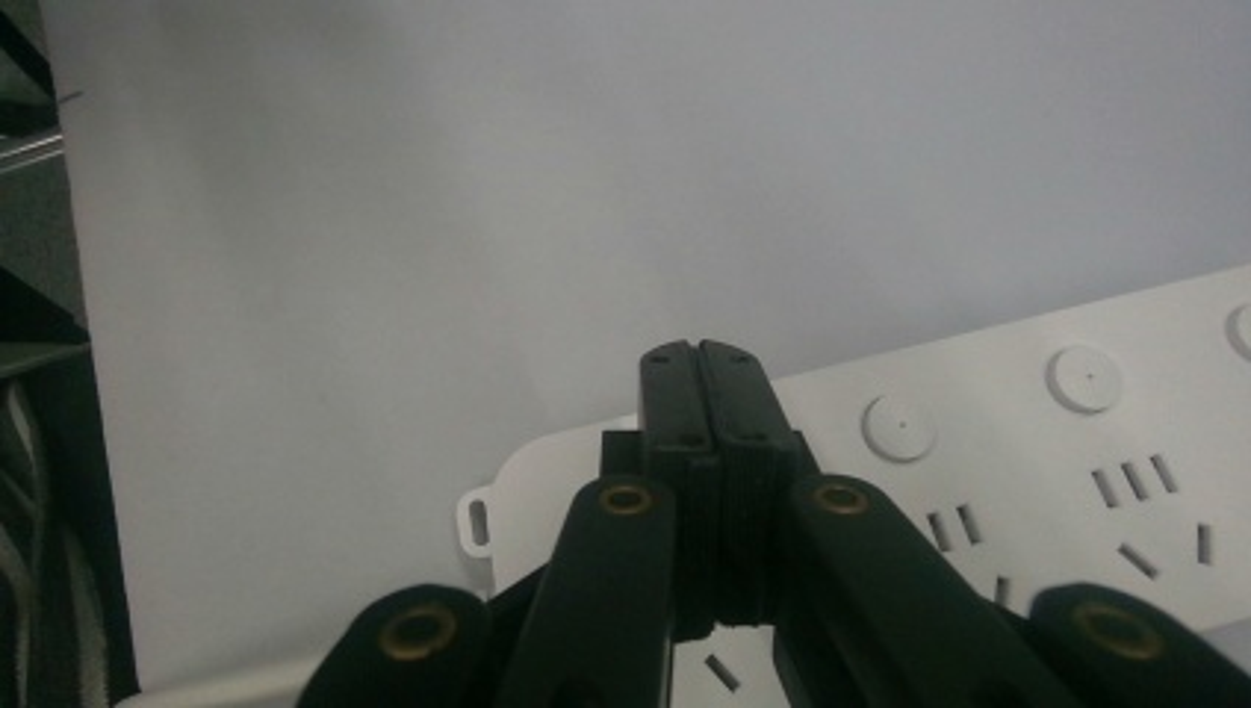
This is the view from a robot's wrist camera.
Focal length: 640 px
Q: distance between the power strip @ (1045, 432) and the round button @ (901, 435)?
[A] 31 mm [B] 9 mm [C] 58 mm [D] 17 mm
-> A
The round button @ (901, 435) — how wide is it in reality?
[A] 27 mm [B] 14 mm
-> B
